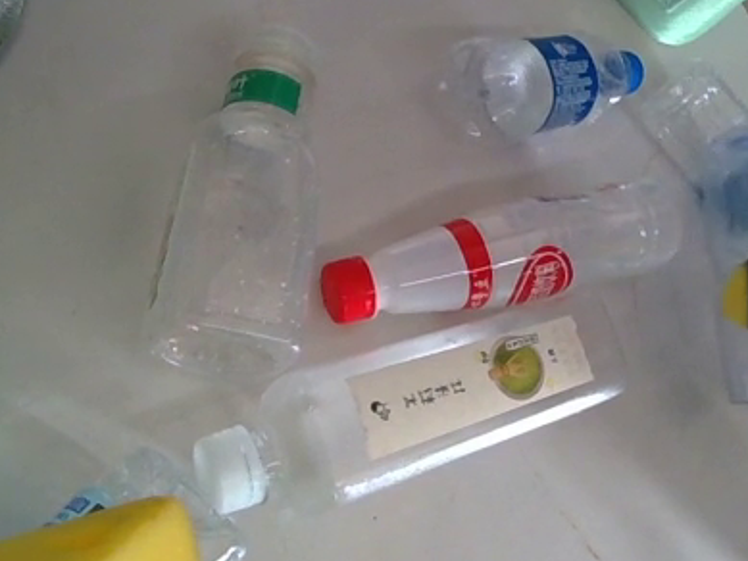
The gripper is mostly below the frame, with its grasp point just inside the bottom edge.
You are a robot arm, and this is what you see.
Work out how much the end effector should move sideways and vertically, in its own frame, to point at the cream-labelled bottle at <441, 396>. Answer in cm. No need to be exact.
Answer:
It's 2 cm to the left and 12 cm down.
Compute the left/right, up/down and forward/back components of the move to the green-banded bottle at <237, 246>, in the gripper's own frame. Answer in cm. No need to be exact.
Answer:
Using the gripper's own axes, the move from the fingertips to the green-banded bottle at <237, 246> is 10 cm to the left, 6 cm down and 21 cm forward.
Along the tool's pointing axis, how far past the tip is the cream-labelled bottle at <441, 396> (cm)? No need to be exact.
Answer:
19 cm along the approach axis.
